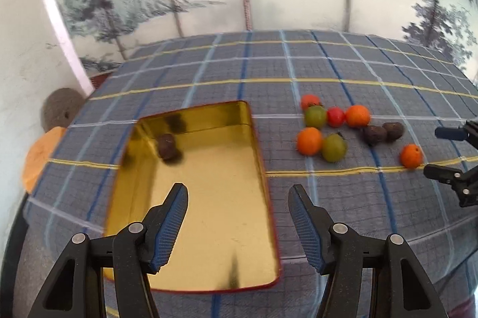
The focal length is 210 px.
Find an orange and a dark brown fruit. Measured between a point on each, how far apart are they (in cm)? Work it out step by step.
Orange: pixel (309, 138), depth ≈ 25.5 cm
Dark brown fruit: pixel (374, 135), depth ≈ 24.5 cm
Gap in the image plane ≈ 10.1 cm
Depth gap = 25.5 - 24.5 = 1.0 cm
Distance = √(gap in the image plane² + depth gap²) = √(10.1² + 1.0²) = 10.1 cm
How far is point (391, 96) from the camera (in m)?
0.336
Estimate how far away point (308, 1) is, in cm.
79.2
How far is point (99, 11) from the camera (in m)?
1.018
